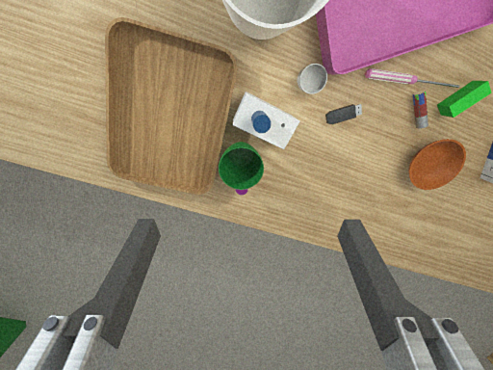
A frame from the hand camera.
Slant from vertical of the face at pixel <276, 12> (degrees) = 90
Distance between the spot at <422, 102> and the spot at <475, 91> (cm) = 6.2
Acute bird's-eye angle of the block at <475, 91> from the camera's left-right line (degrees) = 39
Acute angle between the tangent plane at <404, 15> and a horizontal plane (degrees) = 0
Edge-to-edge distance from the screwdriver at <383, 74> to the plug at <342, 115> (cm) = 3.2
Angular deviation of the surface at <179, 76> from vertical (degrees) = 90
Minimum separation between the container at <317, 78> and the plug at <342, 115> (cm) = 3.6
